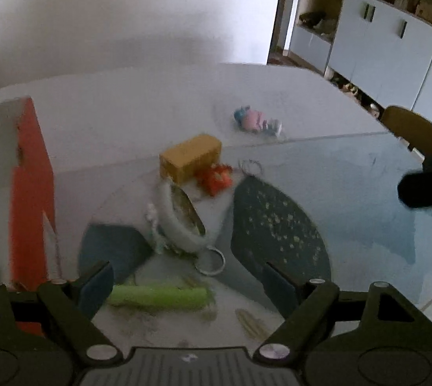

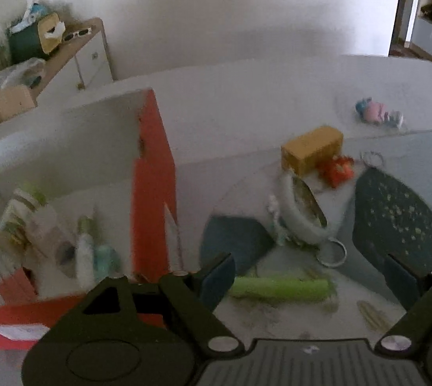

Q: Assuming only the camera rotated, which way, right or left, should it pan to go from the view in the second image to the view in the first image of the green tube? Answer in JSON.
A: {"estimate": "right"}
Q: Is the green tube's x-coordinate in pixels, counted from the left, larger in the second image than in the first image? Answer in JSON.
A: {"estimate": "yes"}
